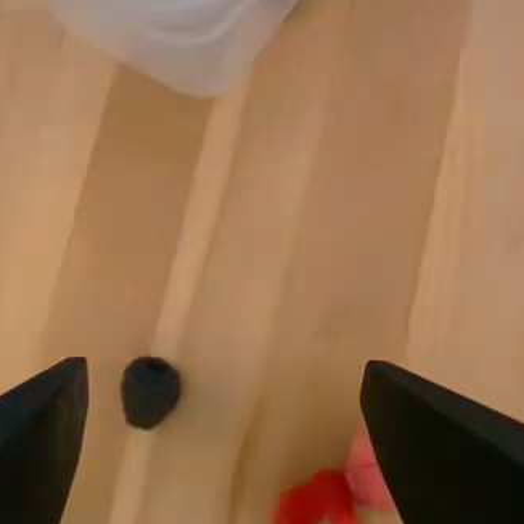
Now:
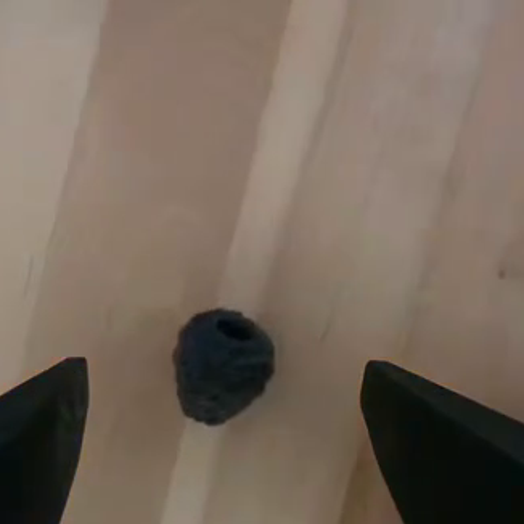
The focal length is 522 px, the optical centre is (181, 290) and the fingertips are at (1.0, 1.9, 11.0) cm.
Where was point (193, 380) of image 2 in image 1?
[133, 400]
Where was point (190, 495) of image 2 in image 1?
[133, 480]
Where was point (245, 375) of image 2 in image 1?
[166, 397]
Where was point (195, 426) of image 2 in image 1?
[135, 432]
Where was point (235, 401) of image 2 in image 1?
[159, 414]
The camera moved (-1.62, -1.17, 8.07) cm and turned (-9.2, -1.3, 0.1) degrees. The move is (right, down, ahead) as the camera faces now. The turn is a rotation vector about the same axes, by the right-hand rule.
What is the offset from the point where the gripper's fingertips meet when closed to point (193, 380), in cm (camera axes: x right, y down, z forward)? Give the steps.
Same point in image 1: (133, 400)
Lens distortion: small
With the camera's turn undone = (133, 400) rotated by (9.2, 1.3, -0.1) degrees = (146, 315)
Shift in y = 315 - 380 = -65 px
Pixels from centre = 315 - 290 = 25 px
Depth = (focal length * move down - pixels from centre * move ahead) / shift = (522 * (-1.17) - 25 * 8.07) / (-65) = (-610.74 - 201.75) / (-65) = -812.49 / (-65) = 12.5 cm
Right of the camera = (x - centre x) * depth / focal length = (193 - 181) * 12.5 / 522 = 0.3 cm
Down from the camera = (y - centre y) * depth / focal length = (380 - 290) * 12.5 / 522 = 2.2 cm
From the fingertips = (right, down, depth) - fingertips = (0.3, 2.2, 12.5) - (1.0, 1.9, 11.0) = (-0.7, 0.3, 1.5) cm
Between the fingers? maybe
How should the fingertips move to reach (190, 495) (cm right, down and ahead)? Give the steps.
Same point in image 1: (133, 480)
Lens distortion: small
With the camera's turn undone = (133, 480) rotated by (9.2, 1.3, -0.1) degrees = (147, 389)
Shift in y = 389 - 495 = -106 px
Pixels from centre = 389 - 290 = 99 px
Depth = (focal length * move down - pixels from centre * move ahead) / shift = (522 * (-1.17) - 99 * 8.07) / (-106) = (-610.74 - 798.93) / (-106) = -1409.67 / (-106) = 13.3 cm
Right of the camera = (x - centre x) * depth / focal length = (190 - 181) * 13.3 / 522 = 0.2 cm
Down from the camera = (y - centre y) * depth / focal length = (495 - 290) * 13.3 / 522 = 5.2 cm
From the fingertips = (right, down, depth) - fingertips = (0.2, 5.2, 13.3) - (1.0, 1.9, 11.0) = (-0.8, 3.3, 2.3) cm
Between the fingers? no
